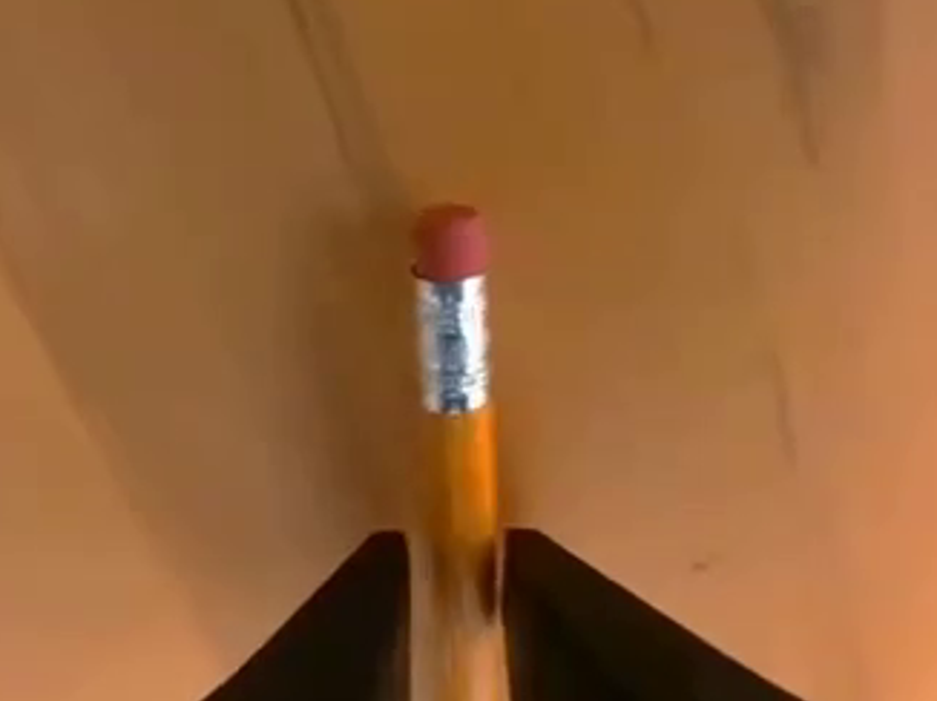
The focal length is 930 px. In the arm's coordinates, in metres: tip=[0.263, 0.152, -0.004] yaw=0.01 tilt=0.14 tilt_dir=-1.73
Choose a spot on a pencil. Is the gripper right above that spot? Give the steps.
Pencil: pixel (452, 438)
Going straight down, the gripper lands at: (463, 567)
Error right in the picture ≈ -0.002 m
Error up in the picture ≈ 0.018 m
Picture right, in the arm's axes = (cos(yaw), sin(yaw)) = (cos(0.01), sin(0.01)) = (1.000, 0.010)
Picture up, in the arm's axes = (-sin(yaw), cos(yaw)) = (-0.010, 1.000)
Move = error right × picture right + error up × picture up = -0.002 × (1.000, 0.010) + 0.018 × (-0.010, 1.000) = (-0.002, 0.018) m
Goal = tip + move = (0.263, 0.152) + (-0.002, 0.018) = (0.261, 0.170) m
Length of the move = √((-0.002)² + 0.018²) = 0.018 m
Lined up (within 0.02 m)? 0.018 < 0.02, so yes
